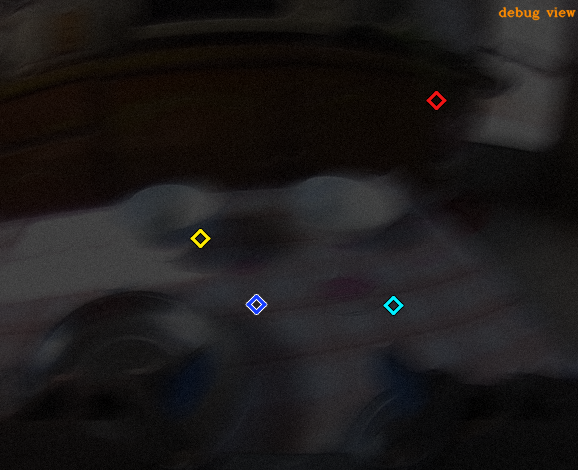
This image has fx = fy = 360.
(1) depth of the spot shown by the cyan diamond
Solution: 37.5 centimetres or so.
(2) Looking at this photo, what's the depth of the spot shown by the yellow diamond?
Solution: Estimated at 41.6 centimetres.
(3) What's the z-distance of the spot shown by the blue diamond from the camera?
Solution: It's 37.5 centimetres away.
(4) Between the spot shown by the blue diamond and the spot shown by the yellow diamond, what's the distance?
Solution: 10.7 centimetres
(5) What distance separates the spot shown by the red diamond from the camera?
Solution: Estimated at 72.3 centimetres.
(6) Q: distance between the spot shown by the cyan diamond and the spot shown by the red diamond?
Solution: The distance is about 56.4 centimetres.
